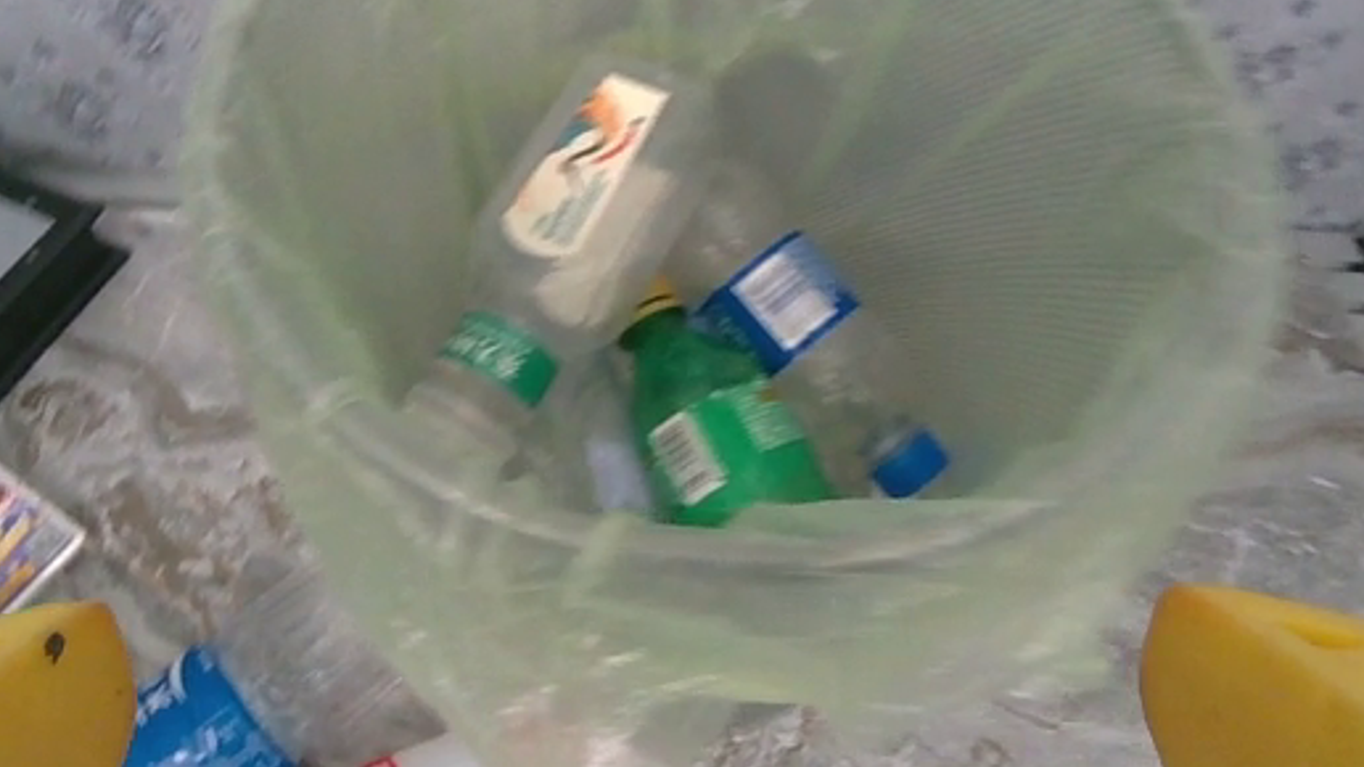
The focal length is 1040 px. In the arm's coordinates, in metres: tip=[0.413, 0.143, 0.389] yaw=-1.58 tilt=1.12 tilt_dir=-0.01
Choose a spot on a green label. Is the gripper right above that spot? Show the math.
Green label: at (485, 345)
Where the gripper would land: below the image
Error right in the image ~ -0.051 m
Error up in the image ~ 0.168 m
Image right, in the arm's axes = (cos(yaw), sin(yaw)) = (cos(-1.58), sin(-1.58)) = (-0.009, -1.000)
Image up, in the arm's axes = (-sin(yaw), cos(yaw)) = (1.000, -0.009)
Move = error right * image right + error up * image up = -0.051 * (-0.009, -1.000) + 0.168 * (1.000, -0.009) = (0.168, 0.049) m
Goal = tip + move = (0.413, 0.143) + (0.168, 0.049) = (0.581, 0.192) m
Distance to move = sqrt(0.168**2 + 0.049**2) = 0.175 m
Lined up (within 0.02 m)? 0.175 >= 0.02, so no
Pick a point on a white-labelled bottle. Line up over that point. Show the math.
White-labelled bottle: at (580, 226)
Where the gripper would land: below the image
Error right in the image ~ -0.018 m
Error up in the image ~ 0.201 m
Image right, in the arm's axes = (cos(yaw), sin(yaw)) = (cos(-1.58), sin(-1.58)) = (-0.009, -1.000)
Image up, in the arm's axes = (-sin(yaw), cos(yaw)) = (1.000, -0.009)
Move = error right * image right + error up * image up = -0.018 * (-0.009, -1.000) + 0.201 * (1.000, -0.009) = (0.201, 0.016) m
Goal = tip + move = (0.413, 0.143) + (0.201, 0.016) = (0.614, 0.159) m
Distance to move = sqrt(0.201**2 + 0.016**2) = 0.202 m
Lined up to begin with (within 0.02 m)? 0.202 >= 0.02, so no
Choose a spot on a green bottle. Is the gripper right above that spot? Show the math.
Green bottle: at (725, 450)
Where the gripper would land: below the image
Error right in the image ~ 0.033 m
Error up in the image ~ 0.148 m
Image right, in the arm's axes = (cos(yaw), sin(yaw)) = (cos(-1.58), sin(-1.58)) = (-0.009, -1.000)
Image up, in the arm's axes = (-sin(yaw), cos(yaw)) = (1.000, -0.009)
Move = error right * image right + error up * image up = 0.033 * (-0.009, -1.000) + 0.148 * (1.000, -0.009) = (0.148, -0.034) m
Goal = tip + move = (0.413, 0.143) + (0.148, -0.034) = (0.561, 0.109) m
Distance to move = sqrt(0.148**2 + (-0.034)**2) = 0.152 m
Lined up (within 0.02 m)? 0.152 >= 0.02, so no
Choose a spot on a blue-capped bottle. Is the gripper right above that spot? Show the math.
Blue-capped bottle: at (762, 281)
Where the gripper would land: below the image
Error right in the image ~ 0.052 m
Error up in the image ~ 0.220 m
Image right, in the arm's axes = (cos(yaw), sin(yaw)) = (cos(-1.58), sin(-1.58)) = (-0.009, -1.000)
Image up, in the arm's axes = (-sin(yaw), cos(yaw)) = (1.000, -0.009)
Move = error right * image right + error up * image up = 0.052 * (-0.009, -1.000) + 0.220 * (1.000, -0.009) = (0.220, -0.054) m
Goal = tip + move = (0.413, 0.143) + (0.220, -0.054) = (0.633, 0.089) m
Distance to move = sqrt(0.220**2 + (-0.054)**2) = 0.227 m
Lined up (within 0.02 m)? 0.227 >= 0.02, so no
